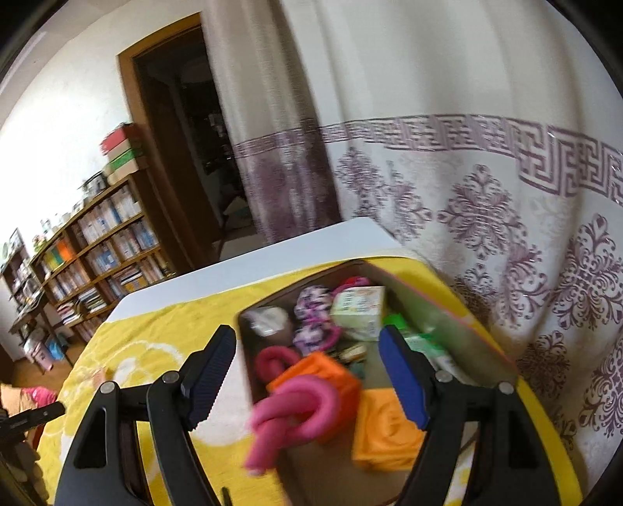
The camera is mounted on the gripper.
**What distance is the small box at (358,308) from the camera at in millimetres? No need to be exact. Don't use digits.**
two hundred thirty-five millimetres

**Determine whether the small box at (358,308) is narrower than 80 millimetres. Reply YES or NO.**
YES

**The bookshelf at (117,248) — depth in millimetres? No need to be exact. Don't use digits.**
one thousand three hundred four millimetres

